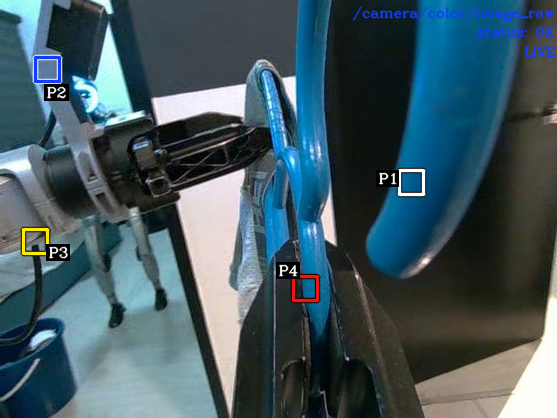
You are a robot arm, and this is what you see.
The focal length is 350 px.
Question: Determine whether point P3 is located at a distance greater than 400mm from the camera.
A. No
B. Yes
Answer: A

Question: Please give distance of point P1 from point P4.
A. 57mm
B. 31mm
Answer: B

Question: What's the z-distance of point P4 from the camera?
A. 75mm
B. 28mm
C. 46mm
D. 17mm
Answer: A

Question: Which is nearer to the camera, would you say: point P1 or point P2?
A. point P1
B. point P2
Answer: A

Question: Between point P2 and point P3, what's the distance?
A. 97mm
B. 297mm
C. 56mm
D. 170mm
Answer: A

